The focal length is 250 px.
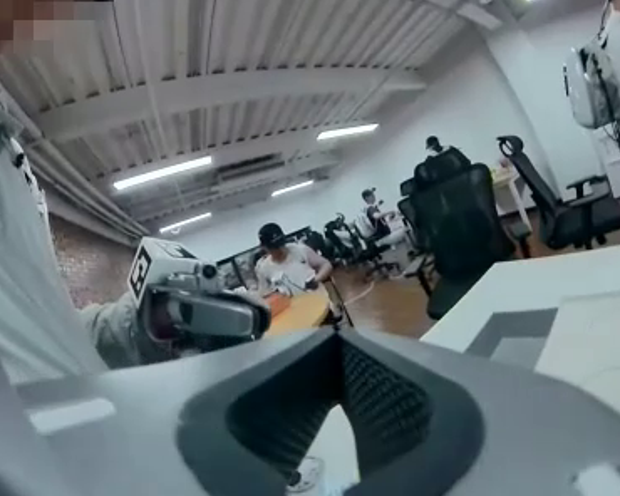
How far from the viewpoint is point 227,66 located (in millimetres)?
2274

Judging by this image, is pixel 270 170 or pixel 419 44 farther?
pixel 270 170

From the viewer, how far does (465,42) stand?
111.73 inches

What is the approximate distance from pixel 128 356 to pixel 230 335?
143 mm

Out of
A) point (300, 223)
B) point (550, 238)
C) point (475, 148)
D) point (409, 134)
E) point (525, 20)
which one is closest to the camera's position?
point (550, 238)

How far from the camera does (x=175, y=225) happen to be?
4880 millimetres

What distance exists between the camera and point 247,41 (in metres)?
2.03

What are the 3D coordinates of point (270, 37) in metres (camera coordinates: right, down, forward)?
(-0.477, -2.138, 2.081)

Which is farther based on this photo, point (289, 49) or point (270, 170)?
point (270, 170)

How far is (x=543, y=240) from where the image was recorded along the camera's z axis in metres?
1.26

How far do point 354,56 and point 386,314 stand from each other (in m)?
3.41

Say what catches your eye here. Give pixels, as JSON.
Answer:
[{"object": "box", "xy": [547, 337]}]

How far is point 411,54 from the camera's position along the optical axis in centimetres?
312.7

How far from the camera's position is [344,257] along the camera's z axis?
16.168ft

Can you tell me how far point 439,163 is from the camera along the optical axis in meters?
1.36

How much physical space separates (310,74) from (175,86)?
1.66 meters

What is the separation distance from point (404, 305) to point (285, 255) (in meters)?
1.71

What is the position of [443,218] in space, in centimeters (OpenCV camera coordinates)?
(82.0, -16.6, 141.6)
